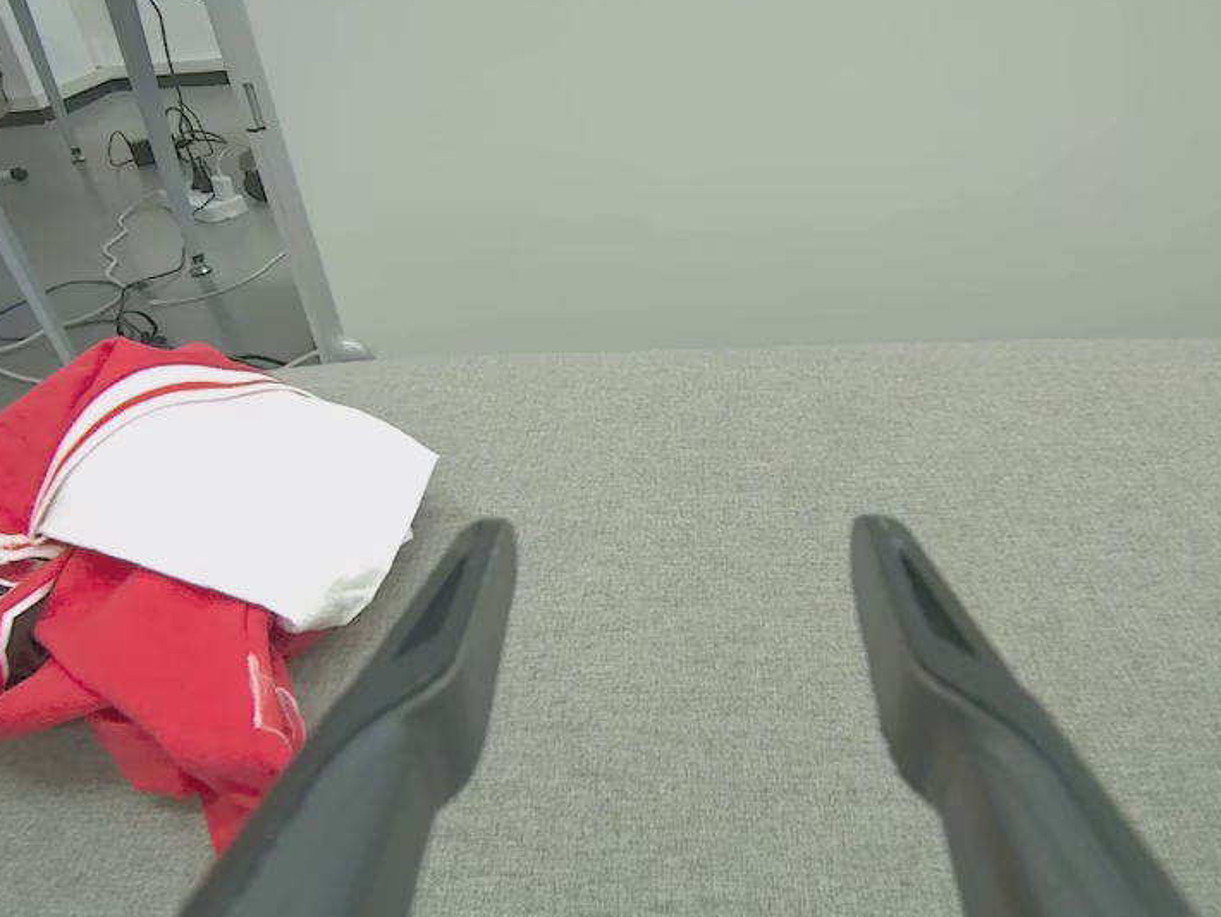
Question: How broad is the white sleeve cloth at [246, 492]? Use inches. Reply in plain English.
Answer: Measured across, the white sleeve cloth at [246, 492] comes to 4.0 inches.

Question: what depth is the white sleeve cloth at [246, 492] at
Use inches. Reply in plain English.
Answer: The white sleeve cloth at [246, 492] is at a depth of 10.9 inches.

